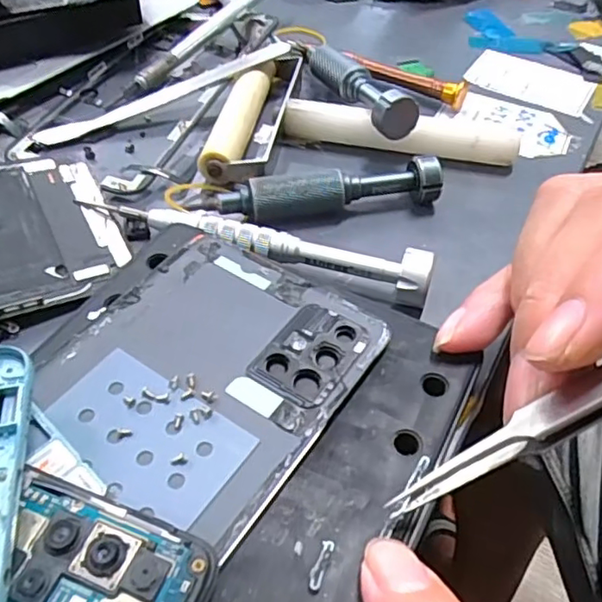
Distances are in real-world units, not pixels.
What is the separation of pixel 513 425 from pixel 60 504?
99mm

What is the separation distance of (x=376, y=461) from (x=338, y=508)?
1.5cm

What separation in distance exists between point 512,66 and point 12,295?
0.262 m

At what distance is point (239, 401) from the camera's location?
0.155m

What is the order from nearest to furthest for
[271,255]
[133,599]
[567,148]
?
[133,599]
[271,255]
[567,148]

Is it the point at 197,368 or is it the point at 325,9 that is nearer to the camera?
the point at 197,368

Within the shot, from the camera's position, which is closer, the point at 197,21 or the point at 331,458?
the point at 331,458

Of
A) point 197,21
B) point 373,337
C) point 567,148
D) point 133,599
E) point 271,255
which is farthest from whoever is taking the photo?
point 197,21

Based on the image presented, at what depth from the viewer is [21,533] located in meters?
0.123

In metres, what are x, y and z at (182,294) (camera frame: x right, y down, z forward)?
(-0.036, -0.002, 0.180)

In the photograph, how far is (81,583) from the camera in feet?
0.385

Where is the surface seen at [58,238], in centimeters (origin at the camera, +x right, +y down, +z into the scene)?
(-8.4, -2.2, 20.9)

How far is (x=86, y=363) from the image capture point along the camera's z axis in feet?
0.529

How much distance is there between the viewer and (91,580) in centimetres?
11.8

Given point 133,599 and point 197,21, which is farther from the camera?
point 197,21

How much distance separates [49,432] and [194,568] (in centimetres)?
5.2

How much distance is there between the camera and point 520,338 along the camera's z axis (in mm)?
139

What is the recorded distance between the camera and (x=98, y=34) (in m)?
0.302

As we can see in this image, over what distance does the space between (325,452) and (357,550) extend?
0.081ft

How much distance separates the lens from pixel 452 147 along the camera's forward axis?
0.815ft

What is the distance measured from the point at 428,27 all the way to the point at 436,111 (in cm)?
8.7

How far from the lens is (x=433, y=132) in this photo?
248 mm

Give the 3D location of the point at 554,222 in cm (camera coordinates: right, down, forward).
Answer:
(6.6, -2.0, 15.5)
